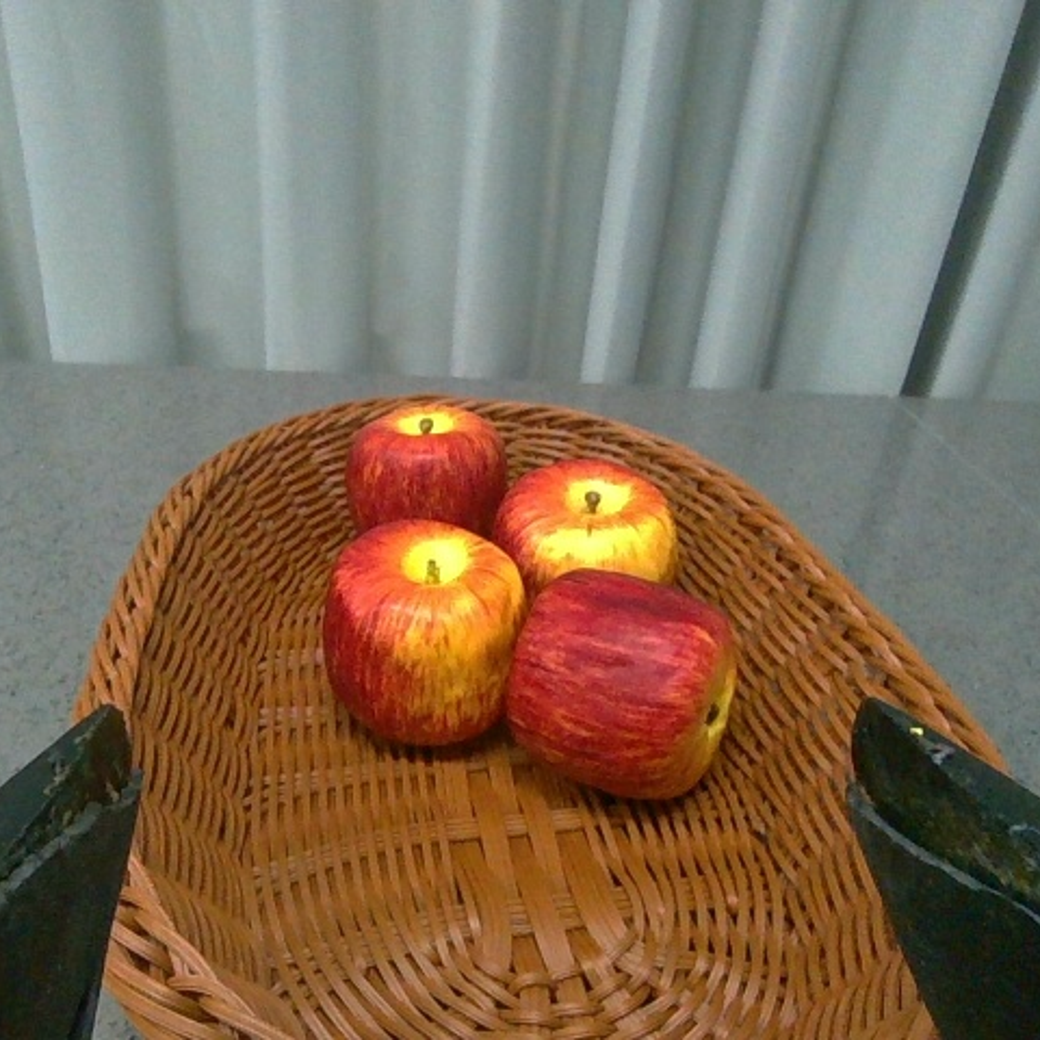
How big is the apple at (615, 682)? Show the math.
Real size ~ 6.6 cm
Edges: (515, 656), (729, 713)
Size in pixels = sqrt((729 - 515)**2 + (713 - 656)**2) = 221 px
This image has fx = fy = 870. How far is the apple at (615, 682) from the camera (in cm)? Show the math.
Depth = focal length * real size / size in pixels = 870 * 6.6 / 221 = 26.0 cm
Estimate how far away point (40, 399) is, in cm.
59.2
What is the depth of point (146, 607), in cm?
26.6
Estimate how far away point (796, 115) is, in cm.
56.2
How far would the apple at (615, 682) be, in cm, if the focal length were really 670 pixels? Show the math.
Depth = focal length * real size / size in pixels = 670 * 6.6 / 221 = 20.0 cm
